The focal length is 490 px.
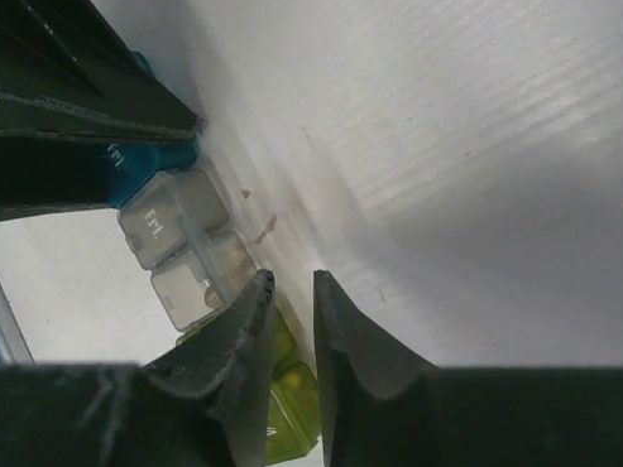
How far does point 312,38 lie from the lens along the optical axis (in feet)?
0.528

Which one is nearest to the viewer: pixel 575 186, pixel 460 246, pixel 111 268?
pixel 575 186

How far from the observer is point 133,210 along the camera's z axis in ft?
0.637

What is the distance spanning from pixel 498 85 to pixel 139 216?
0.137m

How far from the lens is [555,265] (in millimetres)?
137

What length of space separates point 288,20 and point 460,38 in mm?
59

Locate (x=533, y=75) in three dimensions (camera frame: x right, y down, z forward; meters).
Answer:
(0.058, -0.042, 0.129)

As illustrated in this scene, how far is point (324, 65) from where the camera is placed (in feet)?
0.528

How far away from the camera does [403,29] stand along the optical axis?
145 millimetres

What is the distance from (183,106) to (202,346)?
0.127 m

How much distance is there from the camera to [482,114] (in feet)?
0.454

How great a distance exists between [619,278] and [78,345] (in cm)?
27.6

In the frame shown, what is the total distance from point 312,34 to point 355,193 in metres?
0.055

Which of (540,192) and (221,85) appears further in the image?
(221,85)

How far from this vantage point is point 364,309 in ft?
0.571

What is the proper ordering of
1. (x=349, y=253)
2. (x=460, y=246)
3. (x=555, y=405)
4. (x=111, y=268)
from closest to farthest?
(x=555, y=405) → (x=460, y=246) → (x=349, y=253) → (x=111, y=268)

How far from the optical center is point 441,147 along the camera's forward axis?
146 millimetres

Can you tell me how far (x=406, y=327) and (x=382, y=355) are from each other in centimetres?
8.6

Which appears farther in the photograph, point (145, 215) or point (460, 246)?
point (145, 215)

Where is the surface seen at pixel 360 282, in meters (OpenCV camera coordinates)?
(0.017, 0.017, 0.172)

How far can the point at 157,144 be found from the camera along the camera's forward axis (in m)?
0.181

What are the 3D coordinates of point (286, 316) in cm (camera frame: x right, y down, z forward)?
(-1.0, 3.2, 19.4)

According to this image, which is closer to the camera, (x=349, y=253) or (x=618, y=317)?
(x=618, y=317)
